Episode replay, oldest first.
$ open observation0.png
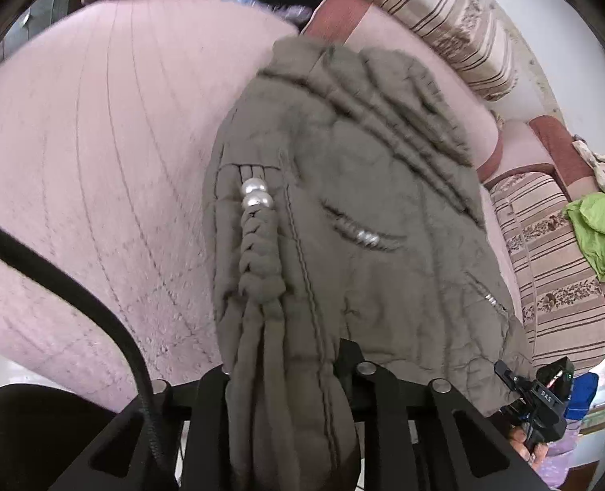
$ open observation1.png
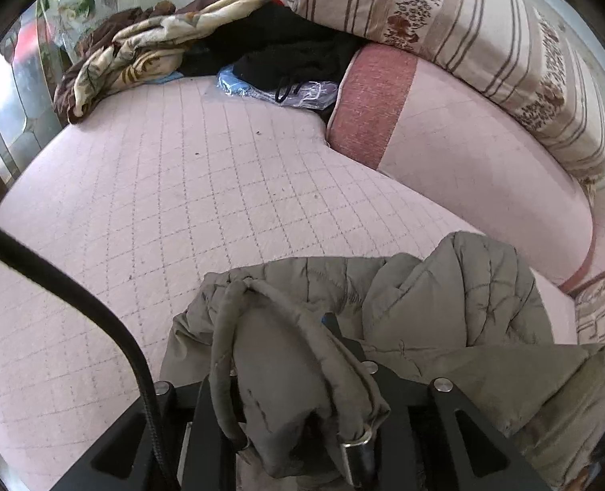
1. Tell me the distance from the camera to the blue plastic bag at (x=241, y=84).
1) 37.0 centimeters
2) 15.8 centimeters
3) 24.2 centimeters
1
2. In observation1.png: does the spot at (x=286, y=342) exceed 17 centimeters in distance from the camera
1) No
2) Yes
1
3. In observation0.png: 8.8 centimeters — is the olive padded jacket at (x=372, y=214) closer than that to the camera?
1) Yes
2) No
2
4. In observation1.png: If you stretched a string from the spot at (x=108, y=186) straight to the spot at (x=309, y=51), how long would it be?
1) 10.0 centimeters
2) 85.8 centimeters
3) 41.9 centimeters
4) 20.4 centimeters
3
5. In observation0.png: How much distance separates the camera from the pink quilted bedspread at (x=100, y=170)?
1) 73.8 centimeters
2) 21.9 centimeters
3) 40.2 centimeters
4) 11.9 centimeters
4
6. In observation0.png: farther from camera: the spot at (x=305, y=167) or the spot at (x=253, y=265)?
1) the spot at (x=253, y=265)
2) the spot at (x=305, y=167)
2
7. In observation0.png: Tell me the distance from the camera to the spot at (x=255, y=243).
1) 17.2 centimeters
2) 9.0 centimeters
2
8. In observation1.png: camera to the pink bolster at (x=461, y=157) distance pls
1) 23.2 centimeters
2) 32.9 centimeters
2
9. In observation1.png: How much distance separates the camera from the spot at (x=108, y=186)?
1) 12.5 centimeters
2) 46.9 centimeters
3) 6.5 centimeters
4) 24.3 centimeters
4
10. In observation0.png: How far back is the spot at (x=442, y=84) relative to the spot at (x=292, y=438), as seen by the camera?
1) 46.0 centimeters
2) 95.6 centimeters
1
